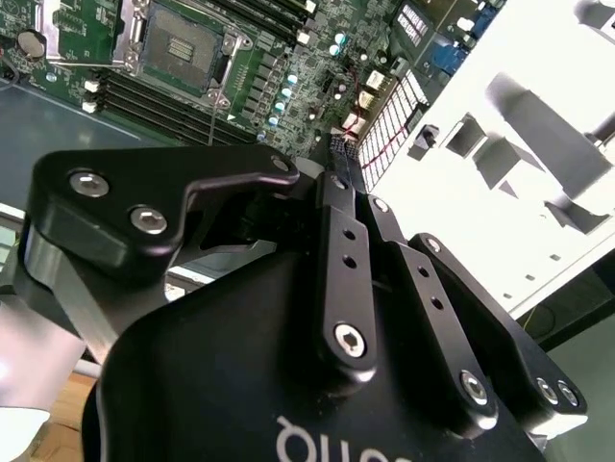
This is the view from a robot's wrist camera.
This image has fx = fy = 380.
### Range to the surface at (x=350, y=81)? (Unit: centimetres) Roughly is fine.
32

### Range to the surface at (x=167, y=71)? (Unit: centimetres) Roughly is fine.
32

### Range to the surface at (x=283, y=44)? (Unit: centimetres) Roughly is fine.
31

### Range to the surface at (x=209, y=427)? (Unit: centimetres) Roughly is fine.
5

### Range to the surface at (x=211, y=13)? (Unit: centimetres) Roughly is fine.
29

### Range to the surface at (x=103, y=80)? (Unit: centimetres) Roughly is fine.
32

